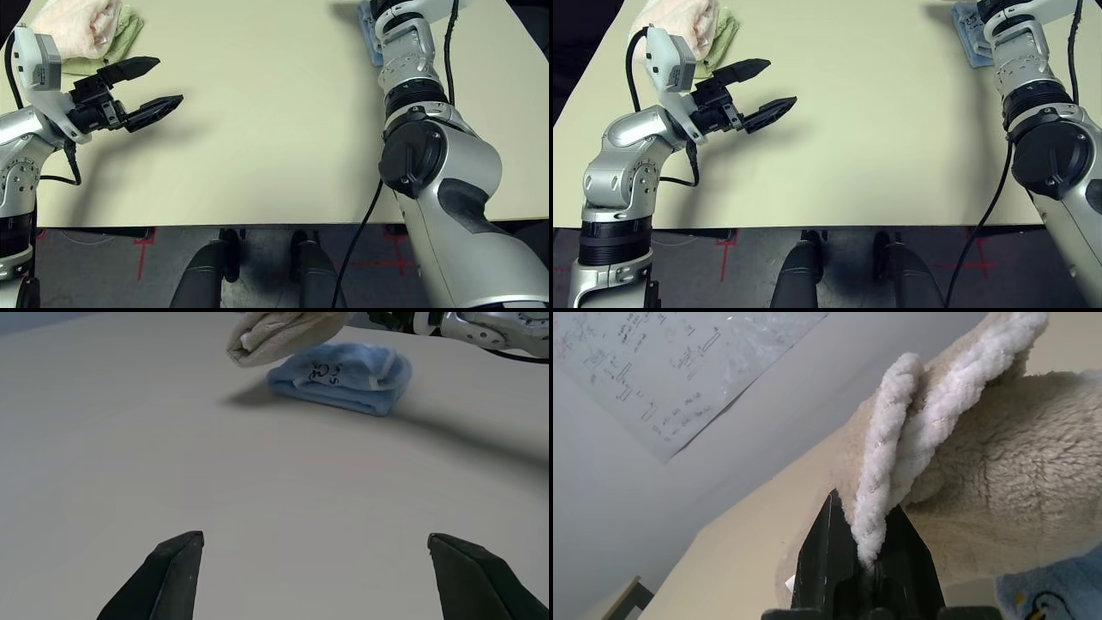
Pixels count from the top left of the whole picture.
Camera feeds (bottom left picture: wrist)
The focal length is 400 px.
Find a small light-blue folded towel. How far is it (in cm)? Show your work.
Location: (344, 370)
Opposite edges: (287, 361), (406, 386)
Apparent size = √((406 - 287)² + (386 - 361)²) = 122 px
Physical size ≈ 14.9 cm
Depth = focal length × physical size / apparent size = 400 × 14.9 / 122 = 48.9 cm
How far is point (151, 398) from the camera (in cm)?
56.8
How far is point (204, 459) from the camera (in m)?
0.423
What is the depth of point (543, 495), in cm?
35.2
